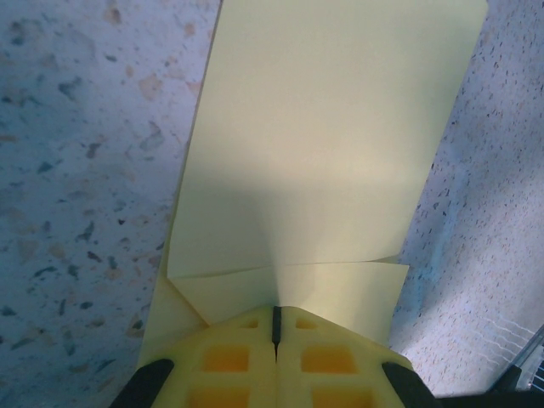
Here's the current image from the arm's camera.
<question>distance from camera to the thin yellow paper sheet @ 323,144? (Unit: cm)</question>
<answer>8.7 cm</answer>
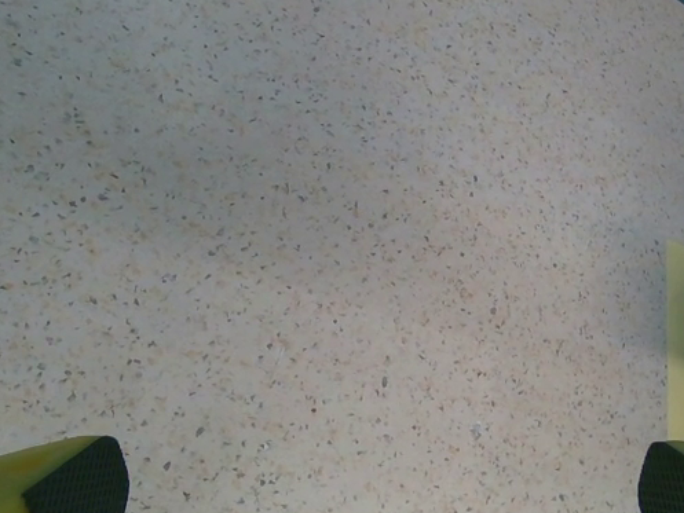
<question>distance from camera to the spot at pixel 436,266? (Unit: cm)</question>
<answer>30.9 cm</answer>
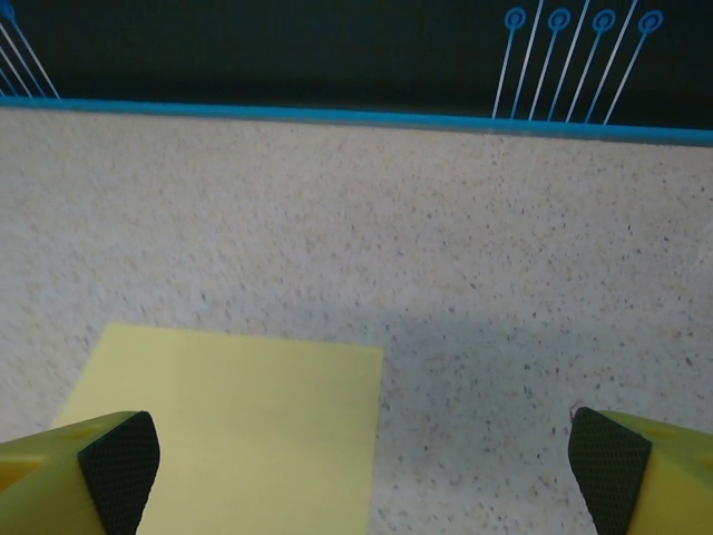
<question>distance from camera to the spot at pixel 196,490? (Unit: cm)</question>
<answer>23.1 cm</answer>
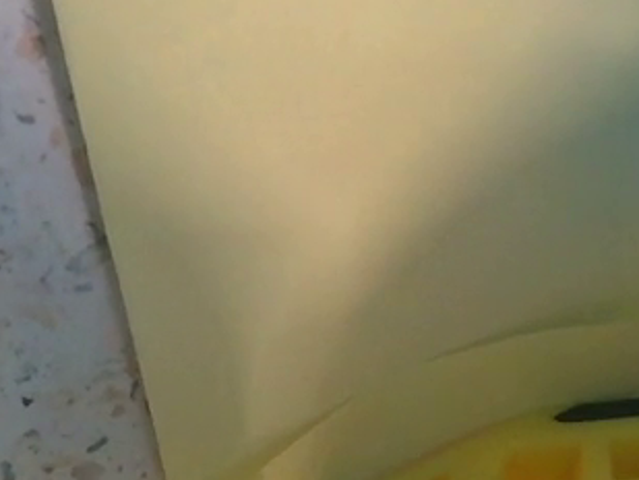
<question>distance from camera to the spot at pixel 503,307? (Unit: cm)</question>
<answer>11.3 cm</answer>
